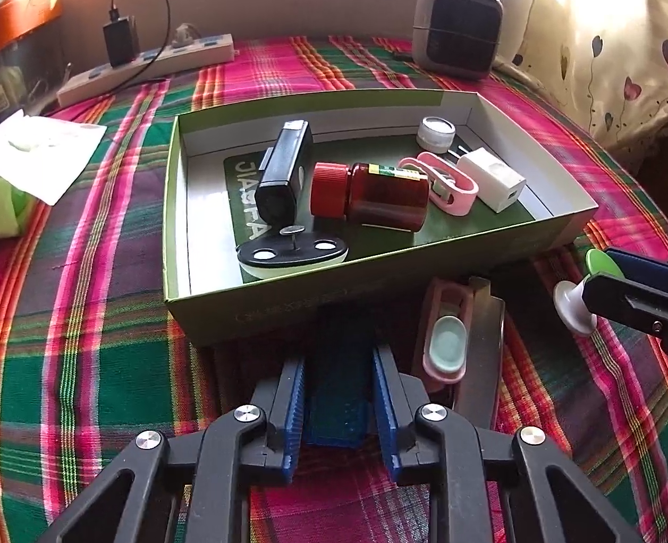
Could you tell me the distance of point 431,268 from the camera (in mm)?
135

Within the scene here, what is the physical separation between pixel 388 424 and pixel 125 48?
0.487m

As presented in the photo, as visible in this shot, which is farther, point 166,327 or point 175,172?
point 175,172

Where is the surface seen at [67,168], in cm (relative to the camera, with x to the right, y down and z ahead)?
(-20.7, -7.8, 18.2)

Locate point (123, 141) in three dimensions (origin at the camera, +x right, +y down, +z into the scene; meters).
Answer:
(-0.179, -0.110, 0.220)

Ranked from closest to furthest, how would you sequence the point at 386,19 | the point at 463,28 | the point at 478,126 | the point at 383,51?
the point at 478,126, the point at 463,28, the point at 383,51, the point at 386,19

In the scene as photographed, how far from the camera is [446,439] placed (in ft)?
0.222

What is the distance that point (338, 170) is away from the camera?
0.152 meters

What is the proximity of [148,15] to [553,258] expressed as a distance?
26.16 inches

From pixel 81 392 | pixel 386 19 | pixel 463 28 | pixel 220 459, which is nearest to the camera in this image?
pixel 220 459

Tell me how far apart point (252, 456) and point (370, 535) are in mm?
64

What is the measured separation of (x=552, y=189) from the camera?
19.3 cm

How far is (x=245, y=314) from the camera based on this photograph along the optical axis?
11.6cm

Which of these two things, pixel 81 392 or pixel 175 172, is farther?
pixel 175 172

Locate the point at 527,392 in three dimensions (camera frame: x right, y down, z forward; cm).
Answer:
(8.9, 5.6, 12.4)

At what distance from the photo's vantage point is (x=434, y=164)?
0.194m

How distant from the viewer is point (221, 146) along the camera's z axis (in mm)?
208

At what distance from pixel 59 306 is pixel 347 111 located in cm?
22.7

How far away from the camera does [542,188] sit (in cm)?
20.2

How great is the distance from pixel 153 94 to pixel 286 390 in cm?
35.3

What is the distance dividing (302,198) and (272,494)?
15.0cm

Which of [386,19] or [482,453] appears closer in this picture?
[482,453]

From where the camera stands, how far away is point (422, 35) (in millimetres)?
326
